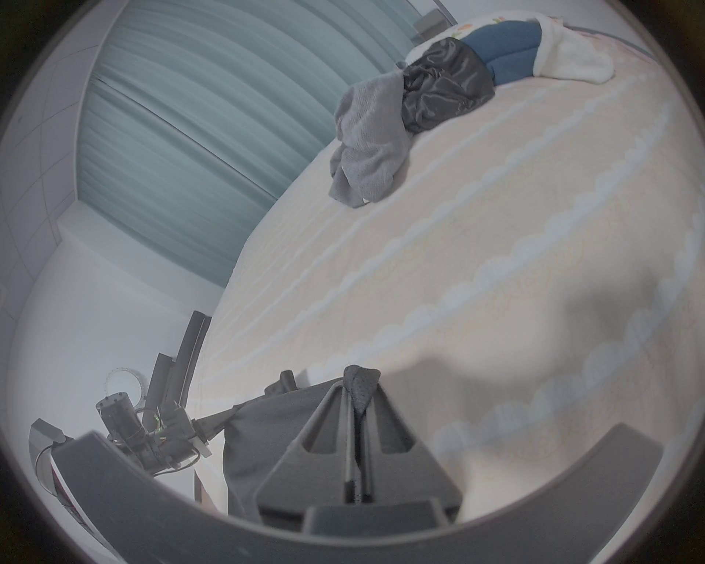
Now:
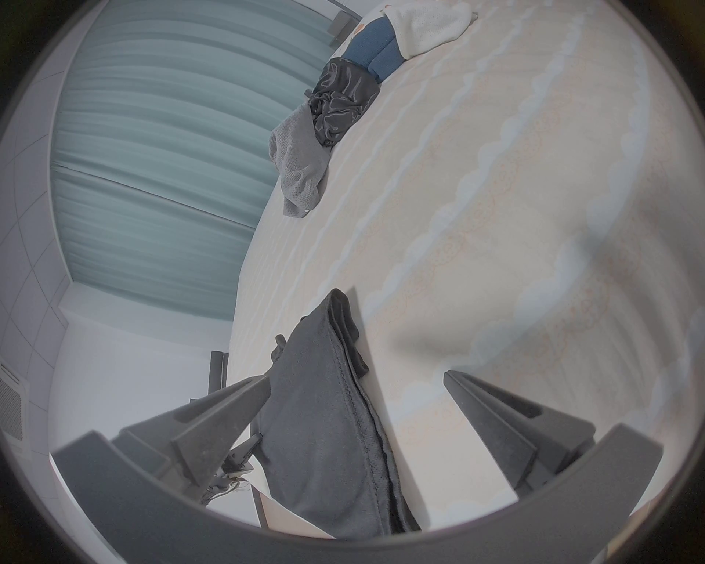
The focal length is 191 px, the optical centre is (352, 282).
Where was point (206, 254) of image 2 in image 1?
[217, 211]
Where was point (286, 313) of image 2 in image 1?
[303, 332]
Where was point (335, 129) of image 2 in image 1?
[430, 113]
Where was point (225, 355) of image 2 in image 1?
[206, 319]
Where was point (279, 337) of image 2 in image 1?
[286, 374]
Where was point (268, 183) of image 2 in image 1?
[304, 156]
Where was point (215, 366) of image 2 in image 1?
[193, 327]
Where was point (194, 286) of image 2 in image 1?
[195, 240]
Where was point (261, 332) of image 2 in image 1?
[256, 330]
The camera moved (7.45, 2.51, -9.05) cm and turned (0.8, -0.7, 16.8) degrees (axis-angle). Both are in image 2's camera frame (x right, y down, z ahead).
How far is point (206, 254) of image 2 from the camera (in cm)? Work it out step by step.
Match in image 1: (217, 211)
Lens distortion: too large to triangulate
Depth by eye ~ 155.7 cm
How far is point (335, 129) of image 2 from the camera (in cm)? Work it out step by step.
Match in image 1: (430, 113)
Lens distortion: too large to triangulate
Depth by eye ~ 30.5 cm
